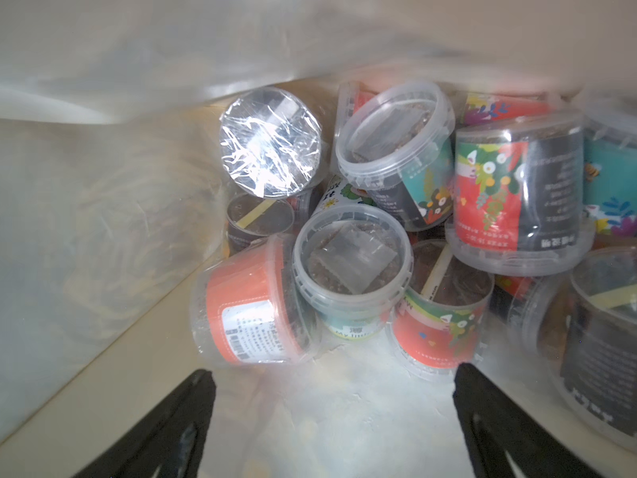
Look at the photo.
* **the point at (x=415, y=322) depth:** 16.7 cm.
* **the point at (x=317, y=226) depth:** 17.6 cm.
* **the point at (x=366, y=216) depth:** 17.0 cm.
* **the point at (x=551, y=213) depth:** 12.7 cm.
